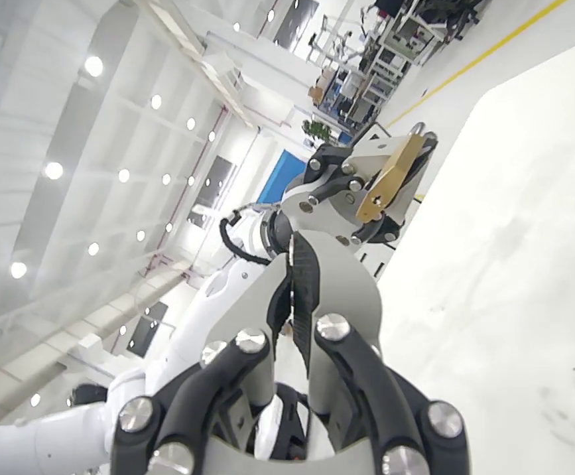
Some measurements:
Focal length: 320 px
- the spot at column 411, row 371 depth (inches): 14
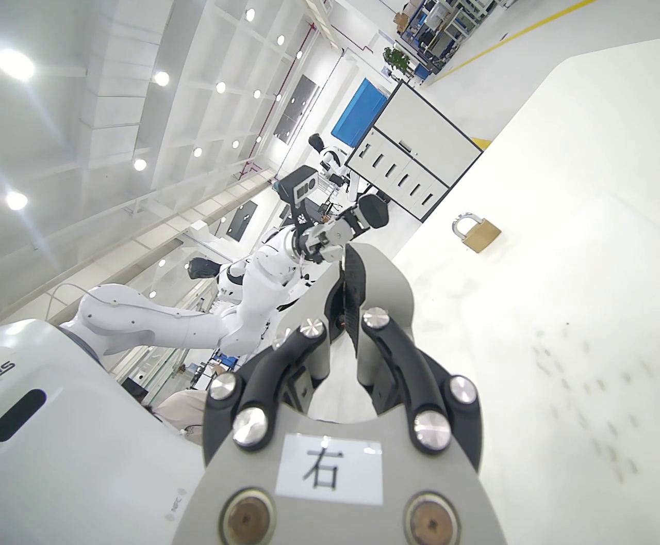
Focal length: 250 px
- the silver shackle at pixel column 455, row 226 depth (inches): 14
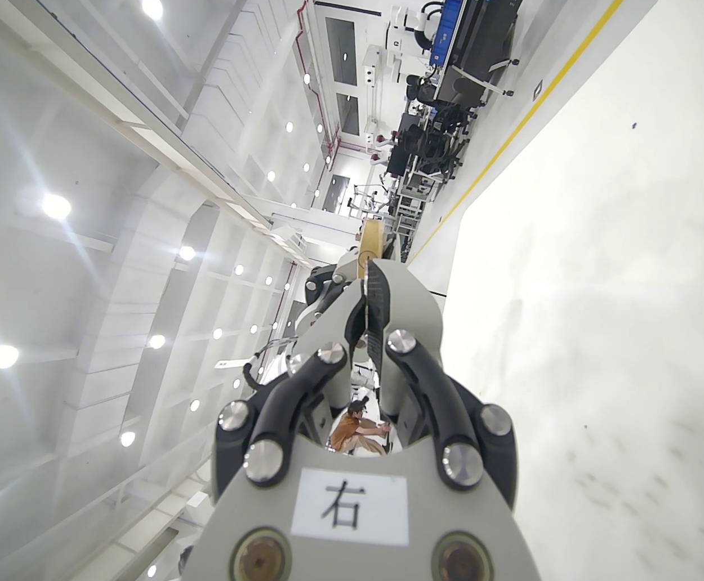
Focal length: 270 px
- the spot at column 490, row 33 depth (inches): 84
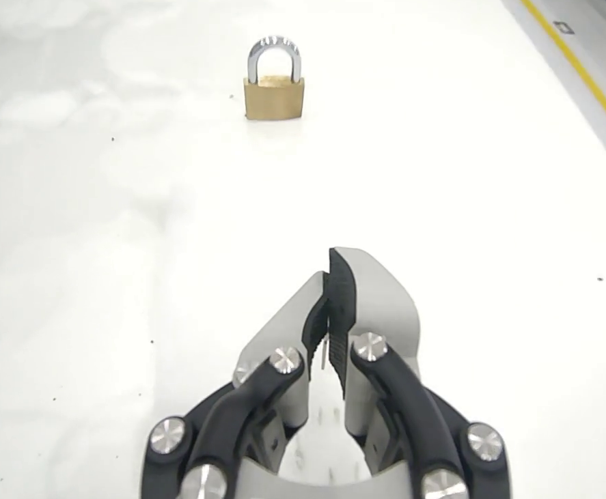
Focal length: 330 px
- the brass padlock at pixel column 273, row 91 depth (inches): 10
